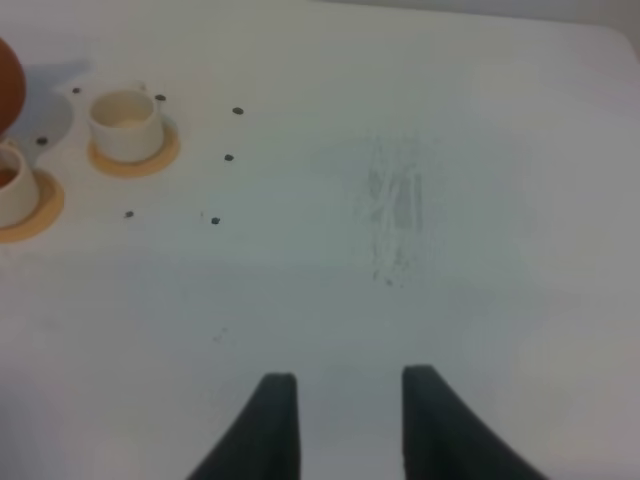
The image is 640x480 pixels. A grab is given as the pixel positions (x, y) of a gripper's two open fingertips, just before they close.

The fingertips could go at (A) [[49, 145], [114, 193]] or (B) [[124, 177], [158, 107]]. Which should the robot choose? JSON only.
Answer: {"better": "B", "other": "misses"}

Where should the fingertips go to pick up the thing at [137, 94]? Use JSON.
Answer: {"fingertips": [[80, 148], [178, 129]]}

